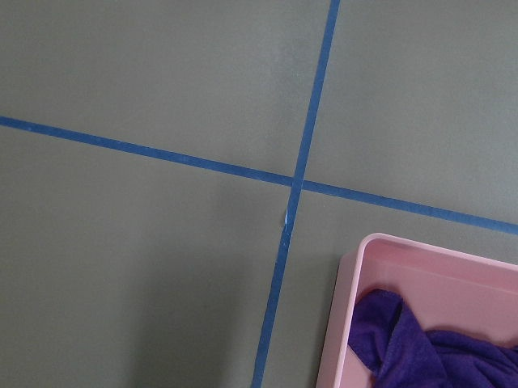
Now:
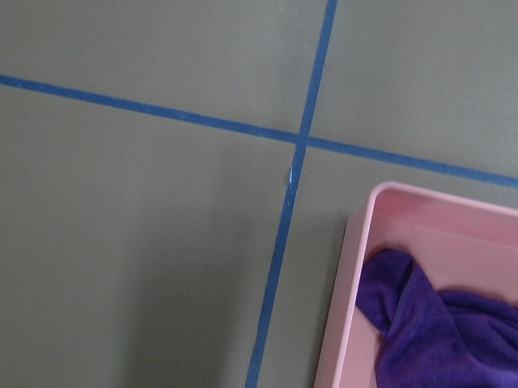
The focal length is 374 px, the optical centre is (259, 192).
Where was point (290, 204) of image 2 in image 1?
[285, 244]
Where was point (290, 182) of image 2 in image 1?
[286, 223]
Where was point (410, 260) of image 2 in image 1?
[400, 301]
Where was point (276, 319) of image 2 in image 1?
[271, 357]
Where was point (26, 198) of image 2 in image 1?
[32, 237]
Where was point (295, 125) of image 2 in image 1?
[290, 169]
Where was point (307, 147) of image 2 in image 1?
[302, 190]
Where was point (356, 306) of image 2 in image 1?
[348, 346]
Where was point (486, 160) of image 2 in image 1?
[470, 204]
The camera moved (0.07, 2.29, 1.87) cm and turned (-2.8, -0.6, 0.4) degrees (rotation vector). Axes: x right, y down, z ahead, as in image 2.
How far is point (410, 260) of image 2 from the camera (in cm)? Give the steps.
Match in image 1: (400, 301)
Lens distortion: small
Without the rotation = (400, 301) rotated by (2.8, 0.6, -0.4) degrees = (403, 281)
Disparity in y = 281 - 260 = 21 px
Pixels from centre = 281 - 192 = 89 px
Depth = (focal length · move down - pixels from centre · move ahead) / disparity = (374 · 2.29 - 89 · 1.87) / 21 = (856.46 - 166.43) / 21 = 690.03 / 21 = 32.9 cm
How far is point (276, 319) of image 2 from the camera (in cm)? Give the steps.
Match in image 1: (271, 357)
Lens distortion: small
Without the rotation = (271, 357) rotated by (2.8, 0.6, -0.4) degrees = (276, 336)
Disparity in y = 336 - 319 = 17 px
Pixels from centre = 336 - 192 = 144 px
Depth = (focal length · move down - pixels from centre · move ahead) / disparity = (374 · 2.29 - 144 · 1.87) / 17 = (856.46 - 269.28) / 17 = 587.18 / 17 = 34.5 cm
